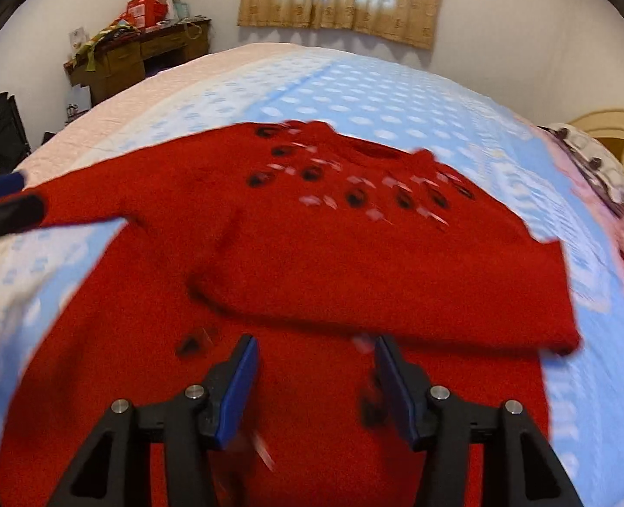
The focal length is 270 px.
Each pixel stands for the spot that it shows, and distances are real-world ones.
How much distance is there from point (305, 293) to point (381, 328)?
0.166 feet

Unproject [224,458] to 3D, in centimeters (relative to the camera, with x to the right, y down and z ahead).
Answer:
(-4.1, 9.3, 9.0)

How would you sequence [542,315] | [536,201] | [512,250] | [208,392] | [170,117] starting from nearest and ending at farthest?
[208,392] → [542,315] → [512,250] → [536,201] → [170,117]

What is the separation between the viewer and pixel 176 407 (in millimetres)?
63

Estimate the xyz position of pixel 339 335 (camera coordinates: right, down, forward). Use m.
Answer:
(0.015, 0.045, 0.142)

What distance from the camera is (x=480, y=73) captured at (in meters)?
1.33

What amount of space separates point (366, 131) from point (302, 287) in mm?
283

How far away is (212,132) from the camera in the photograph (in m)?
0.31

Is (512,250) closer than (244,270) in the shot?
No

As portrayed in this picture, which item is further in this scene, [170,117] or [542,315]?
[170,117]

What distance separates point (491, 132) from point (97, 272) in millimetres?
729

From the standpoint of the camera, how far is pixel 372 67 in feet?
2.38

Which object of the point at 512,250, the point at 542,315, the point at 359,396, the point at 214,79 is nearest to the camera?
the point at 359,396

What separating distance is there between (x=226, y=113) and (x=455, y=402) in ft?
1.47

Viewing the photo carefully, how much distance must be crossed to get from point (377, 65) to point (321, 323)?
1.01 metres

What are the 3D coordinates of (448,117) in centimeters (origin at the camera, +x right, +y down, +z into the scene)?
(29.1, -29.8, 46.6)

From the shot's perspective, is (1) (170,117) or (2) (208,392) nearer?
(2) (208,392)

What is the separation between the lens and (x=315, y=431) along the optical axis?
10.4 centimetres

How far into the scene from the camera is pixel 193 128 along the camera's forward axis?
0.34m

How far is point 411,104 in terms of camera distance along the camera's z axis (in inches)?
18.79

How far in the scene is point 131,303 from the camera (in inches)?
5.61

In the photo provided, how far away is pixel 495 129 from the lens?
50.1cm

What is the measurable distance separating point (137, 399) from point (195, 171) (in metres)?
0.22
